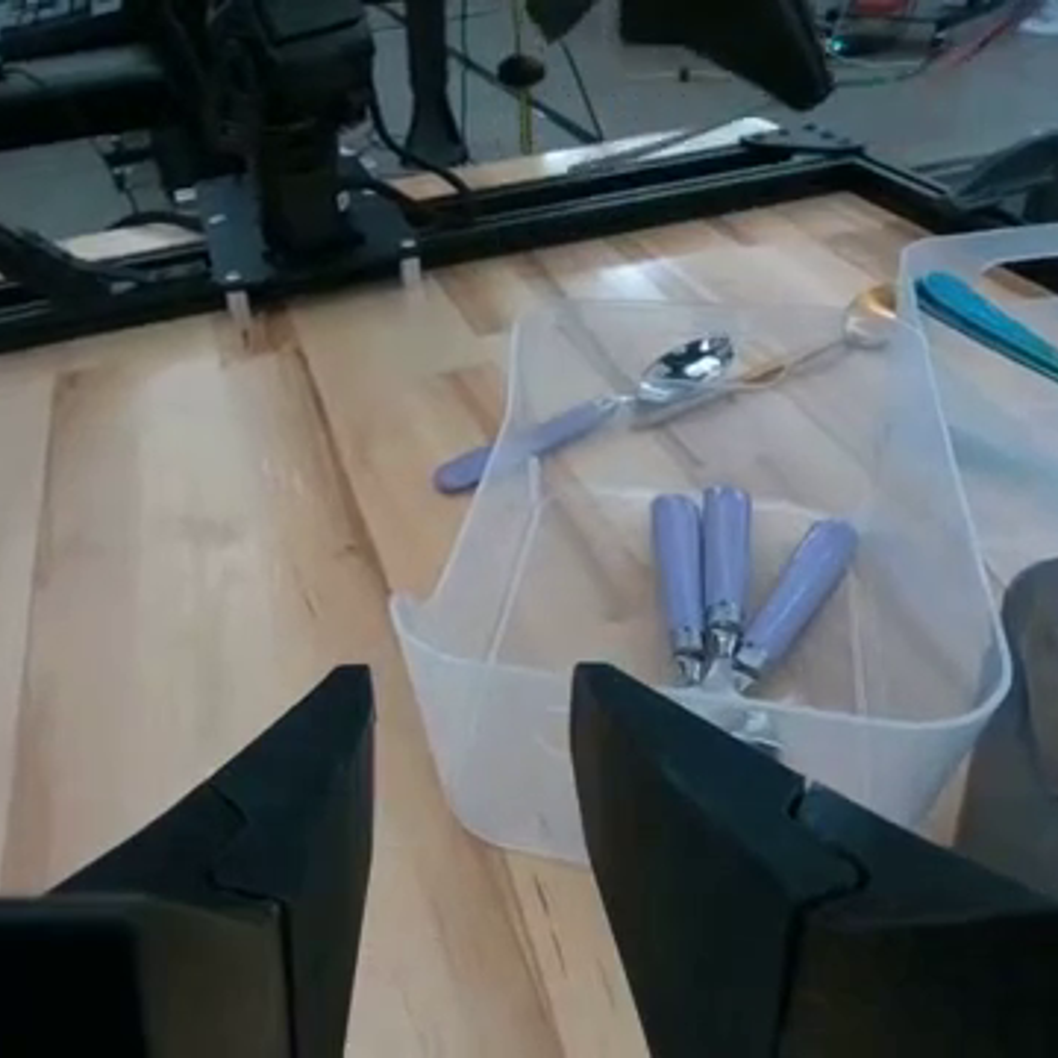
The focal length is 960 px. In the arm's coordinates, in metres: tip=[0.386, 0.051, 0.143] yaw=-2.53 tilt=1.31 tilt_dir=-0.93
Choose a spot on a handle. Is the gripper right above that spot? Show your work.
Handle: at (551, 436)
Going straight down, the gripper lands: below the picture
Error right in the picture ≈ 0.044 m
Error up in the picture ≈ 0.301 m
Picture right, in the arm's axes = (cos(yaw), sin(yaw)) = (cos(-2.53), sin(-2.53)) = (-0.819, -0.574)
Picture up, in the arm's axes = (-sin(yaw), cos(yaw)) = (0.574, -0.819)
Move = error right · picture right + error up · picture up = 0.044 · (-0.819, -0.574) + 0.301 · (0.574, -0.819) = (0.137, -0.272) m
Target = tip + move = (0.386, 0.051) + (0.137, -0.272) = (0.523, -0.221) m
Distance to move = √(0.137² + (-0.272)²) = 0.305 m
Lined up (within 0.02 m)? 0.305 ≥ 0.02, so no
